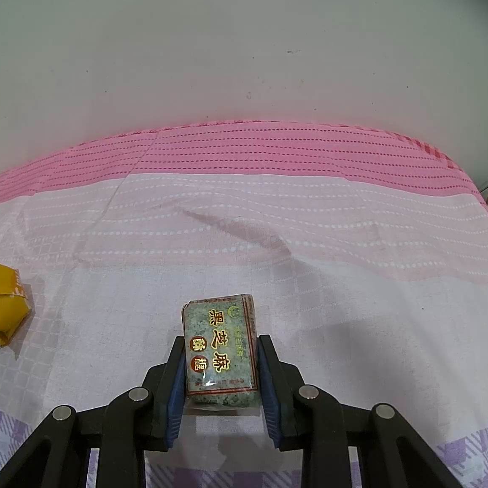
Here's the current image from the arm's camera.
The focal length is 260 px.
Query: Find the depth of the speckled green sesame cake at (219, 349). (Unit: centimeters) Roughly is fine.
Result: Estimated at 10 cm.
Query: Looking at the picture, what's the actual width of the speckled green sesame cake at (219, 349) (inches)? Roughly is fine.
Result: Maybe 1 in.
